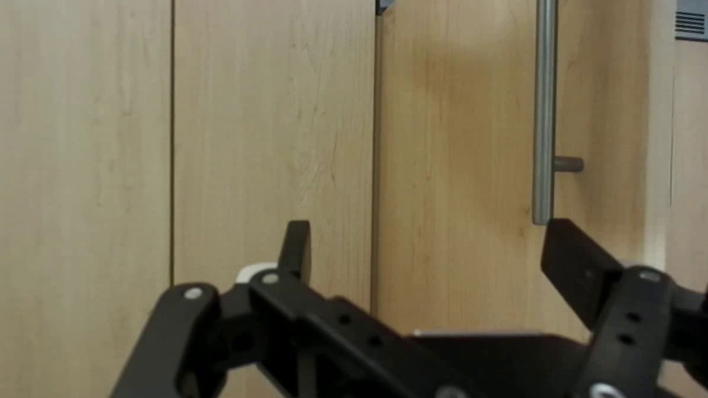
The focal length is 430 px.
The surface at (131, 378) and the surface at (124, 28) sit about 20.8 in from each other.
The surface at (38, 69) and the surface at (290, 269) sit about 20.4 in from each other.
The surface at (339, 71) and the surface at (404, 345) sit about 20.1 in from each other.
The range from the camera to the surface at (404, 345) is 3.3 in.
